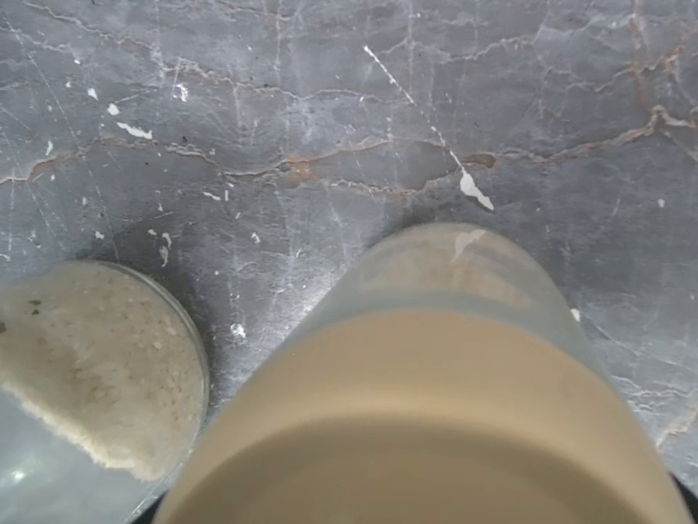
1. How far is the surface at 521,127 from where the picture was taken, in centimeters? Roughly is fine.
15 cm
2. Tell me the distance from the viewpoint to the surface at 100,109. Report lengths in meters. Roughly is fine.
0.19 m
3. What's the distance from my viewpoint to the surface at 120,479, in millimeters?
148 mm
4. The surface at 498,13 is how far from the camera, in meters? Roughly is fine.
0.14 m
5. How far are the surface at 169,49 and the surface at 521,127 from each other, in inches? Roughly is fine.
5 in
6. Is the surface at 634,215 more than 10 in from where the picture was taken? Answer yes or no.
No
